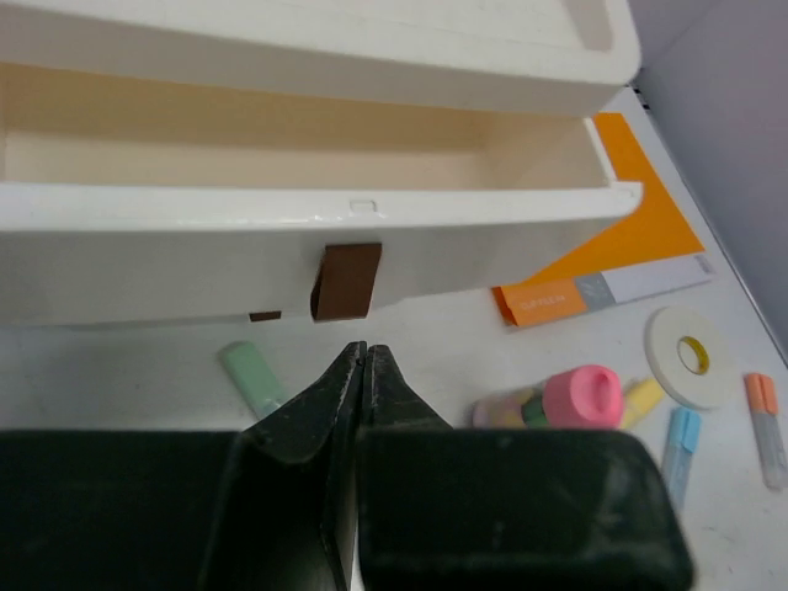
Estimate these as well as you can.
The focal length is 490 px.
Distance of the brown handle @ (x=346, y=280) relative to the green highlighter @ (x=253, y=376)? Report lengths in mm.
196 mm
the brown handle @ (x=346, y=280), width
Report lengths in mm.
21 mm
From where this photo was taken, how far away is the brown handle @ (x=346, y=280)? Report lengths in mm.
171 mm
